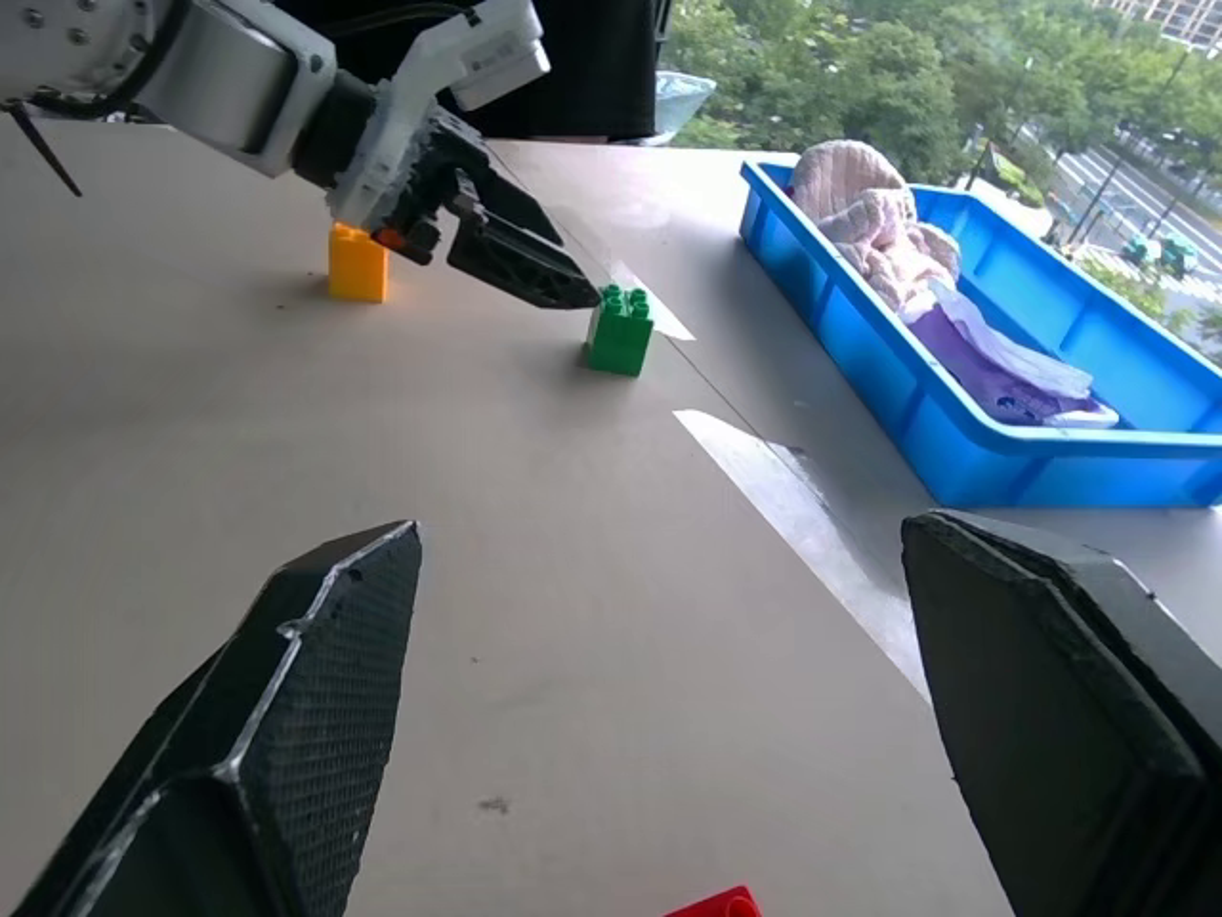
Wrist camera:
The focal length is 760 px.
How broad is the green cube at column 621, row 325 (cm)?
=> 3.3 cm
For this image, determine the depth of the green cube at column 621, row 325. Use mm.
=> 403 mm
